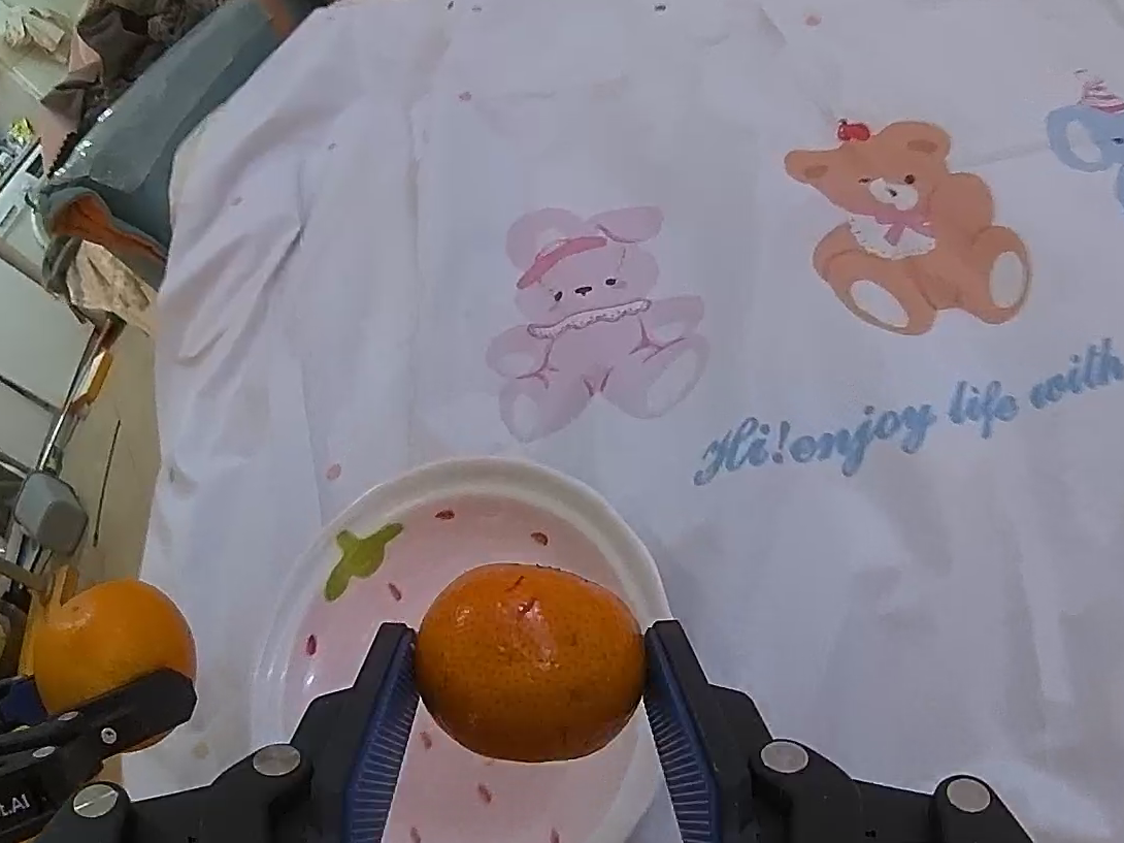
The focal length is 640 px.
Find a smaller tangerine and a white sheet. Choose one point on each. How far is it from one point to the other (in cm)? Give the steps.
Smaller tangerine: pixel (530, 665), depth ≈ 10.2 cm
White sheet: pixel (865, 617), depth ≈ 18.9 cm
Difference across the image ≈ 11.3 cm
Depth difference = 18.9 - 10.2 = 8.7 cm
Distance = √(difference across the image² + depth difference²) = √(11.3² + 8.7²) = 14.3 cm
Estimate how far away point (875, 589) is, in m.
0.191
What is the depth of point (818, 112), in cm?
28.6
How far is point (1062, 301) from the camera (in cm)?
18.6
